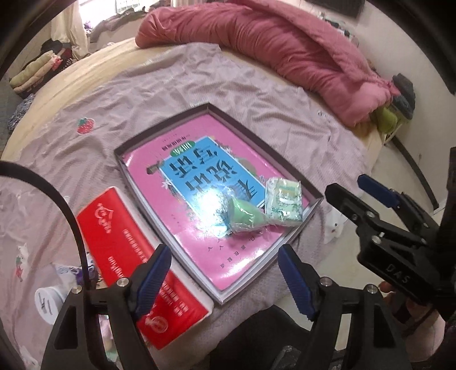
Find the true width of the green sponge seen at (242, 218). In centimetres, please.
4.5 centimetres
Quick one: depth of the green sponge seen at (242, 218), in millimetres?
215 millimetres
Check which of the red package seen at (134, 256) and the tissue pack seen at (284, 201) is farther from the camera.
the tissue pack
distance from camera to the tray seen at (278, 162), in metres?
0.296 metres
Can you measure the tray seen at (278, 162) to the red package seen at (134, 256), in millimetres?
264 millimetres
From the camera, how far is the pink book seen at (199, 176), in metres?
0.281 metres
